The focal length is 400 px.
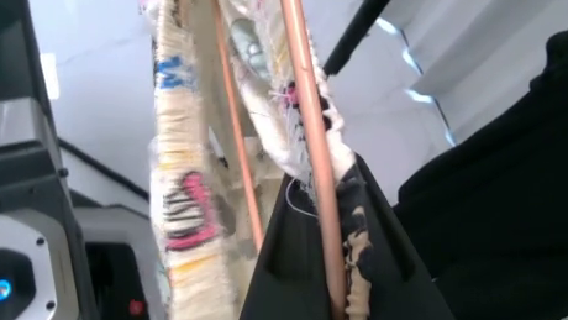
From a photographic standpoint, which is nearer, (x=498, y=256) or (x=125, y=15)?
(x=498, y=256)

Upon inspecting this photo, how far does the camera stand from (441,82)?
1565mm

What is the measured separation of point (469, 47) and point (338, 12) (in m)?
0.591

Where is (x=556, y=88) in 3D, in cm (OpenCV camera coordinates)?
(41.3, -10.9, 59.4)

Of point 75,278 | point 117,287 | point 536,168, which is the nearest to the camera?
point 75,278

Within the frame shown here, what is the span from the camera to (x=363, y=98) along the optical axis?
1584 mm

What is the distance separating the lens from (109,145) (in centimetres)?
117.8

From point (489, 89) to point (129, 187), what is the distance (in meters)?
1.242

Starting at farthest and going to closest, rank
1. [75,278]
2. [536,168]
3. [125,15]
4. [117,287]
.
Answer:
1. [125,15]
2. [117,287]
3. [536,168]
4. [75,278]

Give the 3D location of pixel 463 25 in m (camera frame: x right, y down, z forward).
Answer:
(0.650, -0.486, 1.431)

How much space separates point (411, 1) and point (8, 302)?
1.712 meters

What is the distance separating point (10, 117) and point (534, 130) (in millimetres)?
672

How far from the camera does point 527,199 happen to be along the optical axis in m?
0.484

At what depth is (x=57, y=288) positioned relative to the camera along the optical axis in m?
0.367

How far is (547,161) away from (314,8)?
1384mm

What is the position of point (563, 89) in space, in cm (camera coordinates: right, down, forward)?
(41.2, -10.4, 57.6)

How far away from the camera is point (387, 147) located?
4.969 feet

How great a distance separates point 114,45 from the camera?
1.331 m

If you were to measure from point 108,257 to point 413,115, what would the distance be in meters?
1.254

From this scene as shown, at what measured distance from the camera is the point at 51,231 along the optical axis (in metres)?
0.392

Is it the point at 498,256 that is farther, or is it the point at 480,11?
the point at 480,11

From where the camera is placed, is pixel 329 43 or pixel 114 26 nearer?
pixel 114 26

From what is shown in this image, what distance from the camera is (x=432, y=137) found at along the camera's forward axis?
159.9 cm
